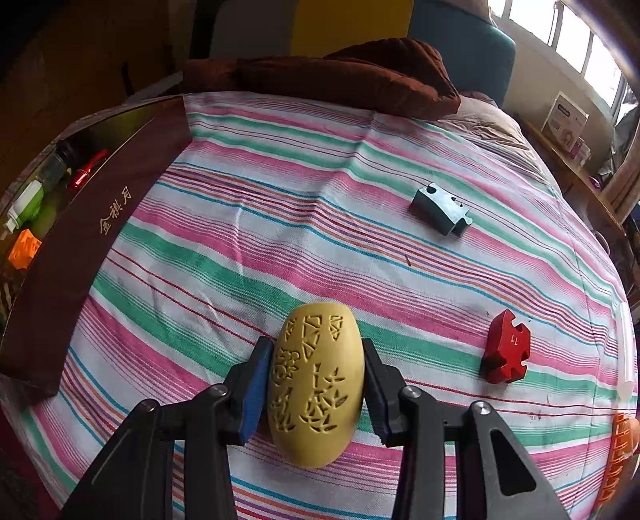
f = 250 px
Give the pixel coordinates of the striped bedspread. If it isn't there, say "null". column 280, row 240
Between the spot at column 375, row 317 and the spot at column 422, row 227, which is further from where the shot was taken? the spot at column 422, row 227
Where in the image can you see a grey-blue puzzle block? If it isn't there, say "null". column 442, row 208
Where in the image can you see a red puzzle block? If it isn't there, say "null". column 506, row 348
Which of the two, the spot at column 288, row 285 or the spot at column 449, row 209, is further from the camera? the spot at column 449, row 209
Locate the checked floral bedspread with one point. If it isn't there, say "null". null
